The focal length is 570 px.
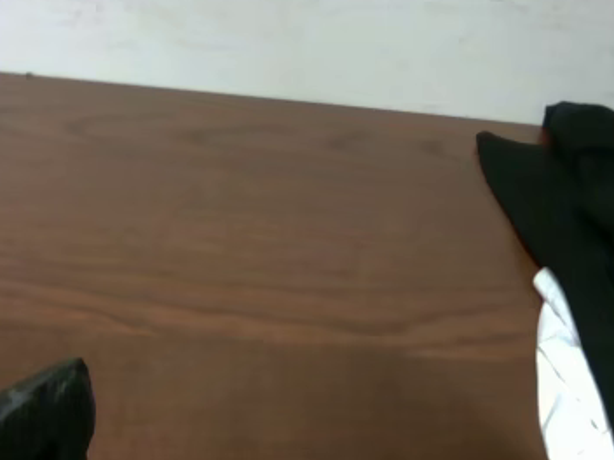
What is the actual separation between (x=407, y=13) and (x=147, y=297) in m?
0.366

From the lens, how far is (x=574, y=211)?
433 mm

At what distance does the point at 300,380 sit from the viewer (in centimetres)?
30.9

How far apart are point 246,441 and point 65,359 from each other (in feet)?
0.360

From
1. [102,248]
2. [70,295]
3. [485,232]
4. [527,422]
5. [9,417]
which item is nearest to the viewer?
[9,417]

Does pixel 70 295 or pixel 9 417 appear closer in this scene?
pixel 9 417

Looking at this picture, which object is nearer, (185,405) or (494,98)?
(185,405)

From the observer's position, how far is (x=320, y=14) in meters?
0.546

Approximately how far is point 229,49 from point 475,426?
1.432 feet

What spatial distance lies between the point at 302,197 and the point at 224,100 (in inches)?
7.79

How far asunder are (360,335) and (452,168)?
0.230 meters

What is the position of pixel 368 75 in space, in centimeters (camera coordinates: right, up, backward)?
(6.5, 16.0, -57.8)

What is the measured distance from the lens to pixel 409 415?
29.2 cm

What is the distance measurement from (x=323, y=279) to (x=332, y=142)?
19.6 cm

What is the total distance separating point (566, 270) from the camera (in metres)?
0.375

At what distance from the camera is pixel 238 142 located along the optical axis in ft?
1.711

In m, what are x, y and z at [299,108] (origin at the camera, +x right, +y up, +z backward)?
(-0.007, 0.126, -0.586)

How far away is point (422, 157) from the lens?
51.8 cm

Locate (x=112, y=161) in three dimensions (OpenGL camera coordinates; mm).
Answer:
(-157, 57, -481)

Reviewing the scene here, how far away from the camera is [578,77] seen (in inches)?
22.01

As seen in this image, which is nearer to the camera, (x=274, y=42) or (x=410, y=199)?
(x=410, y=199)

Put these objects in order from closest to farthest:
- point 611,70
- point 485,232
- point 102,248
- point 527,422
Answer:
point 527,422
point 102,248
point 485,232
point 611,70

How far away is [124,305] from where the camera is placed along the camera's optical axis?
349 millimetres
